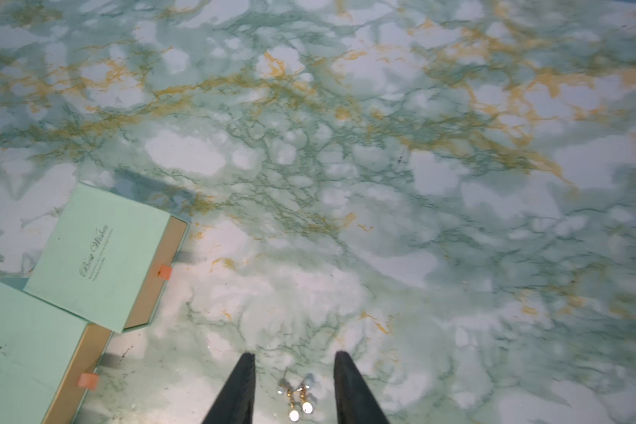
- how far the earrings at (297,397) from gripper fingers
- 136 mm
